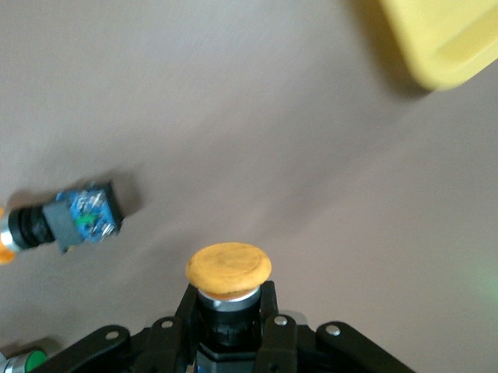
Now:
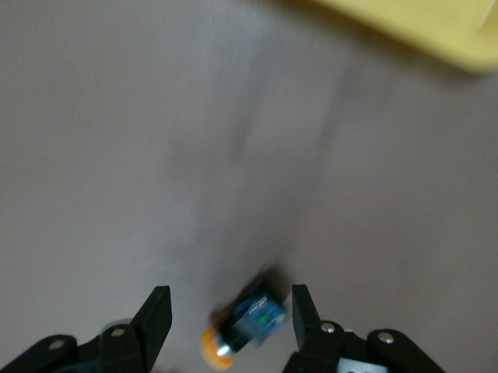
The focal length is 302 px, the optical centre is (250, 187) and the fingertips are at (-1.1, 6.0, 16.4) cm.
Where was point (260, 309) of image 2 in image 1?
[90, 204]
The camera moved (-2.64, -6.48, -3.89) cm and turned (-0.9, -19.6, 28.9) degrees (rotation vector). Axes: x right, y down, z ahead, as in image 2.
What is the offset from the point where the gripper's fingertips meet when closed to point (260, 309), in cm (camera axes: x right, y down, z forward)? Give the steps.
In image 1: (90, 204)
Lens distortion: small
Corrected for the turn = (90, 204) rotated by (0.9, 19.6, -28.9) degrees = (226, 241)
Disparity in y = 241 - 309 = -68 px
Pixels from centre = 241 - 187 = 54 px
Depth = (focal length * move down - pixels from centre * move ahead) / disparity = (302 * (-6.48) - 54 * (-3.89)) / (-68) = (-1956.96 - (-210.06)) / (-68) = -1746.9 / (-68) = 25.7 cm
Right of the camera = (x - centre x) * depth / focal length = (260 - 250) * 25.7 / 302 = 0.9 cm
Down from the camera = (y - centre y) * depth / focal length = (309 - 187) * 25.7 / 302 = 10.4 cm
From the fingertips = (right, down, depth) - fingertips = (0.9, 10.4, 25.7) - (-1.1, 6.0, 16.4) = (2.0, 4.4, 9.3) cm
Between the fingers? no
